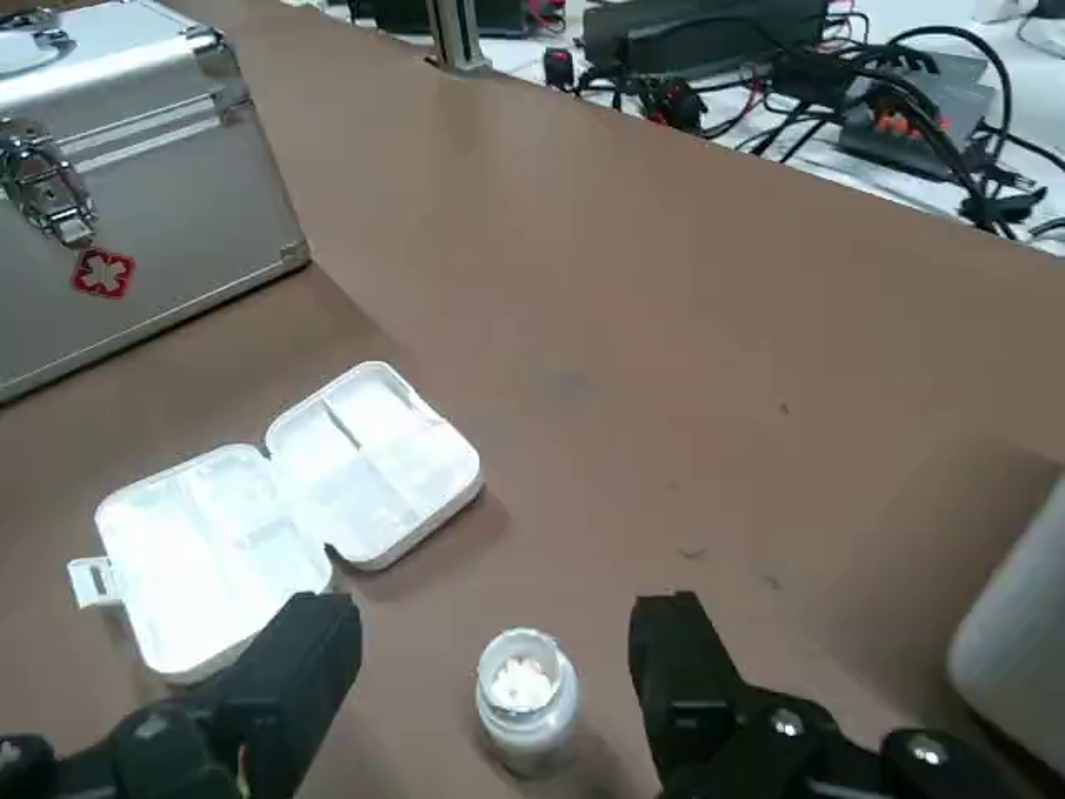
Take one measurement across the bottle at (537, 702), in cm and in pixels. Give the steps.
True span ≈ 3.2 cm
Edge pixels: (476, 702), (578, 702)
Span in pixels = 578 - 476 = 102 px
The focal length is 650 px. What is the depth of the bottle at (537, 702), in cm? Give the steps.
Depth = focal length × true span / span in pixels = 650 × 3.2 / 102 = 20.4 cm
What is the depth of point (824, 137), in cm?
56.9
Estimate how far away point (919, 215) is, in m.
0.451
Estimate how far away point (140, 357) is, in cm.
41.2
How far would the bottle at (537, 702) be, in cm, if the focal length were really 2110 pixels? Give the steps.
Depth = focal length × true span / span in pixels = 2110 × 3.2 / 102 = 66.2 cm
